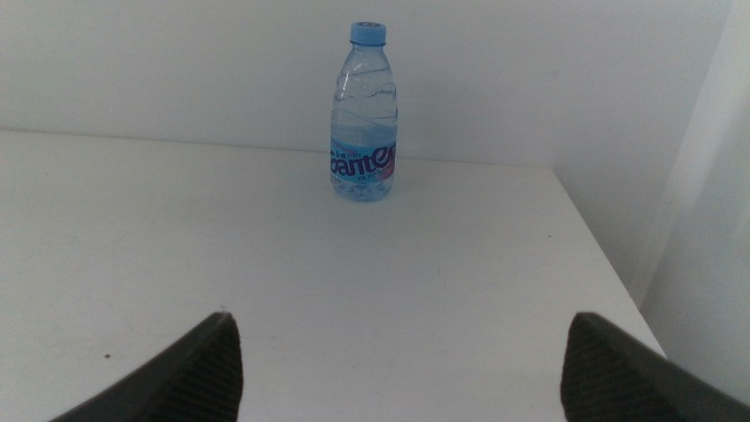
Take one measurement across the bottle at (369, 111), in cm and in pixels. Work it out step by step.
Physical size ~ 6.2 cm
Opposite edges: (332, 111), (396, 111)
Size in the image = 396 - 332 = 64 px
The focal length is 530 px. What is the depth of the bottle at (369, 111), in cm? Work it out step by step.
Depth = focal length * physical size / size in the image = 530 * 6.2 / 64 = 51.3 cm
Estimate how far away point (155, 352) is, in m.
0.337
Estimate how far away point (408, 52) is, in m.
0.585
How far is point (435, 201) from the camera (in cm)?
55.6
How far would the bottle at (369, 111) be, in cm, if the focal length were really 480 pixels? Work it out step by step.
Depth = focal length * physical size / size in the image = 480 * 6.2 / 64 = 46.5 cm
